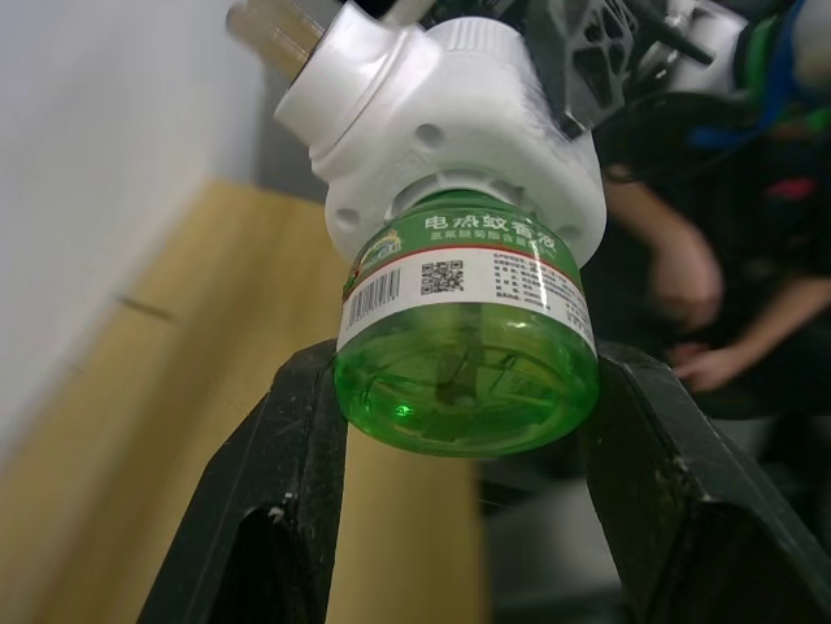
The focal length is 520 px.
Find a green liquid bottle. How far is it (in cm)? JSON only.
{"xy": [465, 358], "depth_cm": 7.2}
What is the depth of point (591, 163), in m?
0.105
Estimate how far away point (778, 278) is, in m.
0.819
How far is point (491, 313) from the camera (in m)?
0.069
